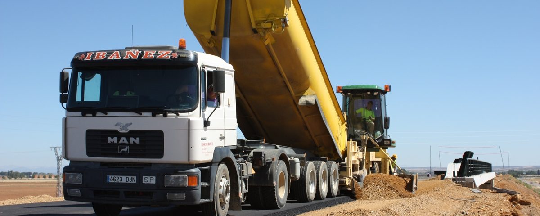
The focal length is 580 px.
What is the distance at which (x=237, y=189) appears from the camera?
9523 millimetres

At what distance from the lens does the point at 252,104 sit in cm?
1325

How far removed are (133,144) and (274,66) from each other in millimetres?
4556

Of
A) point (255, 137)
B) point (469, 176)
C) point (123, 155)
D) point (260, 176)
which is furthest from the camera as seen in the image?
point (469, 176)

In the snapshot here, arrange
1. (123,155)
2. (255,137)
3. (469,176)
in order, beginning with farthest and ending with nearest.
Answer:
(469,176) → (255,137) → (123,155)

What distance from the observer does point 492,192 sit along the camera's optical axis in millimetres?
19859

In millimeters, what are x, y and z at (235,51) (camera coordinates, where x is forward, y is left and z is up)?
(11711, 709, 1138)

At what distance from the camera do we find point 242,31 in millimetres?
11266

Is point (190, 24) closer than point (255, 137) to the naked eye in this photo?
Yes

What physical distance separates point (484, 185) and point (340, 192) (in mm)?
10691

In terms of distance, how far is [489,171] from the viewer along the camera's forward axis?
33000 mm

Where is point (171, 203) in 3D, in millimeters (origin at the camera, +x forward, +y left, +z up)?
(8195, 1404, -1360)

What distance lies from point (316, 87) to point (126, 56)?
5481 millimetres

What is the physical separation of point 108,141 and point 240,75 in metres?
4.50

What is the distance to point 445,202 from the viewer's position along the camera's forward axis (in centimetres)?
1420

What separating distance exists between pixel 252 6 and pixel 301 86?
236 centimetres

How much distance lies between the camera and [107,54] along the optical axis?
8.59 m

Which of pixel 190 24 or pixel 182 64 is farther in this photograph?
pixel 190 24

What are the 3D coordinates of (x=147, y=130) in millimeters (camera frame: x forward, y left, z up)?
(8148, 1733, -321)

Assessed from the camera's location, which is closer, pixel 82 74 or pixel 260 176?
pixel 82 74

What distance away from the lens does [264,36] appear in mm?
11180

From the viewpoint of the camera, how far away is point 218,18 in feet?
37.3

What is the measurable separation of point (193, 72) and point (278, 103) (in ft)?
15.7
